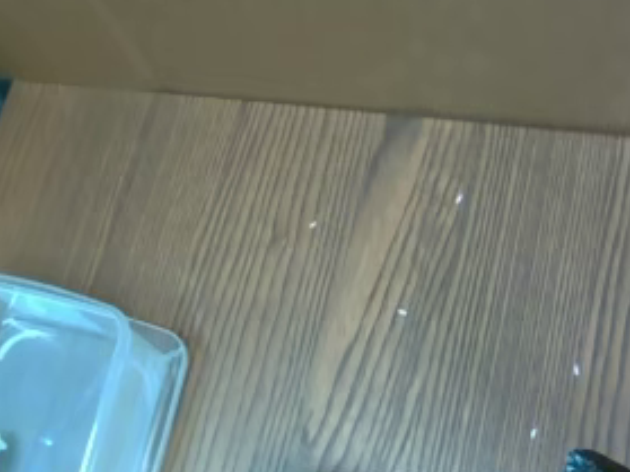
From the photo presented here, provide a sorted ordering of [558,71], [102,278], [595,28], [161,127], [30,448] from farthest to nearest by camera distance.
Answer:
[161,127] → [102,278] → [30,448] → [558,71] → [595,28]

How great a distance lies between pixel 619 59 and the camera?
468mm

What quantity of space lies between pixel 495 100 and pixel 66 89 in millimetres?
399

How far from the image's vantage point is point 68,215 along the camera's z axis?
630 millimetres

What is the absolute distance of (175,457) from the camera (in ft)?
1.736

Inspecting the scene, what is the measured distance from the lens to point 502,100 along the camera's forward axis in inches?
21.38

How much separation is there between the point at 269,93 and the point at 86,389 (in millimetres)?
283

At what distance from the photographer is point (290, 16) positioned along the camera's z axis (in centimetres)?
49.8

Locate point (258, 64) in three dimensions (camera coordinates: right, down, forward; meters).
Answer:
(-0.045, -0.134, 0.569)

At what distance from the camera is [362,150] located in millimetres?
591

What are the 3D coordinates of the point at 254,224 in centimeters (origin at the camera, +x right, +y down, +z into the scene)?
(-5.1, -0.9, 58.8)

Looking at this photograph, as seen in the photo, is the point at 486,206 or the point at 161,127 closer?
the point at 486,206

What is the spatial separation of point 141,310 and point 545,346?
11.68 inches

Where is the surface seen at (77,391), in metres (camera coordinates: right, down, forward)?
(-0.187, 0.123, 0.559)

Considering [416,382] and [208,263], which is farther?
[208,263]

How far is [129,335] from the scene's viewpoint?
461 mm

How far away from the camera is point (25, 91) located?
699mm

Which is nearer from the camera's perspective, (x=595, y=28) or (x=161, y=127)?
(x=595, y=28)

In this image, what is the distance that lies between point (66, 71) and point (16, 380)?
28.9 centimetres

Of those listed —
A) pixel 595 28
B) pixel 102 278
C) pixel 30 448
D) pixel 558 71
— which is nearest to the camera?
pixel 595 28

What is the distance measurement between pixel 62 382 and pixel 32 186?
0.643 ft

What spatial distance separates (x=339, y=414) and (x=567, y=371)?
149 mm

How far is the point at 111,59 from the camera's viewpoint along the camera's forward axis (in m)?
0.616
